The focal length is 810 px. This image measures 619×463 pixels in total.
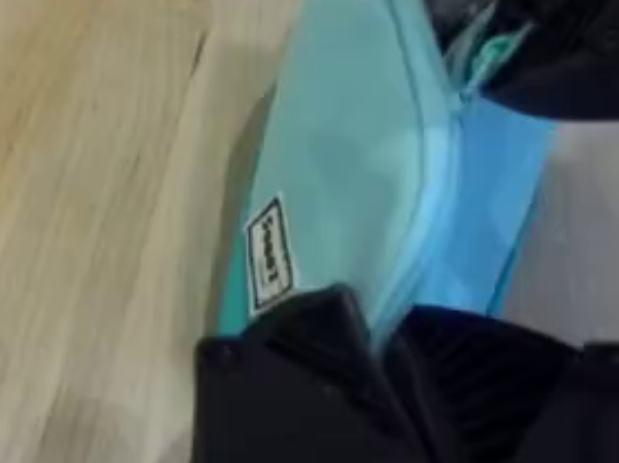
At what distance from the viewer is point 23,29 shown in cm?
32.4

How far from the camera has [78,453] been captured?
0.23 meters

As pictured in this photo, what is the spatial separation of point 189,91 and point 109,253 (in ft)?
0.29

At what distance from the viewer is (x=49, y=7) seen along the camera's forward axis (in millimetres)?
336

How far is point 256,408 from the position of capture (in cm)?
12.9

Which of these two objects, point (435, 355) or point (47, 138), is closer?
point (435, 355)

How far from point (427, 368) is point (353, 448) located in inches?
1.44

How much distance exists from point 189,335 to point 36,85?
0.12 m

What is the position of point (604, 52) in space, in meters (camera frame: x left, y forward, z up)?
(-0.063, 0.186, 0.039)

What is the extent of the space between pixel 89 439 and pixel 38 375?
1.03 inches

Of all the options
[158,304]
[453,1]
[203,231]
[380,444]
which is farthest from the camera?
[453,1]

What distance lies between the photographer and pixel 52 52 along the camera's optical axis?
32.1 centimetres

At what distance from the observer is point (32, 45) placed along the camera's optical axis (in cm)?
32.0

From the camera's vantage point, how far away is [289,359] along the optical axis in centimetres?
14.3

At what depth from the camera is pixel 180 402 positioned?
24.6cm

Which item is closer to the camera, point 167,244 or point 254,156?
point 167,244

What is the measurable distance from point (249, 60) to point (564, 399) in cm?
24.6

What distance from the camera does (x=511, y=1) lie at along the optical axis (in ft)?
0.76

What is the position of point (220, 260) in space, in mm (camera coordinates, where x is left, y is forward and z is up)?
(31, 281, -10)

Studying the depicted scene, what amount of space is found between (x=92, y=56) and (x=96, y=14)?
27mm

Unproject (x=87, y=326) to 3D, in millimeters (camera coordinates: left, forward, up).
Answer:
(71, 253, -31)

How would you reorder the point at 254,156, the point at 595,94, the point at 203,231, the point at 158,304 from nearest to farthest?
the point at 595,94 < the point at 158,304 < the point at 203,231 < the point at 254,156
